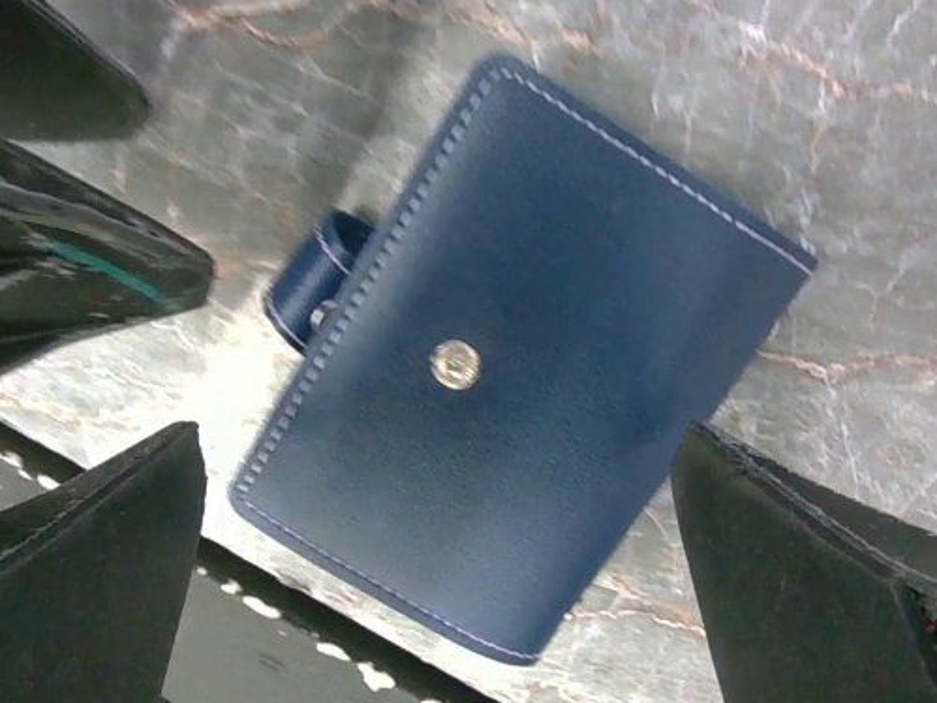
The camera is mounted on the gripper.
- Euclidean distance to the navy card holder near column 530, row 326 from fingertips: 3 centimetres
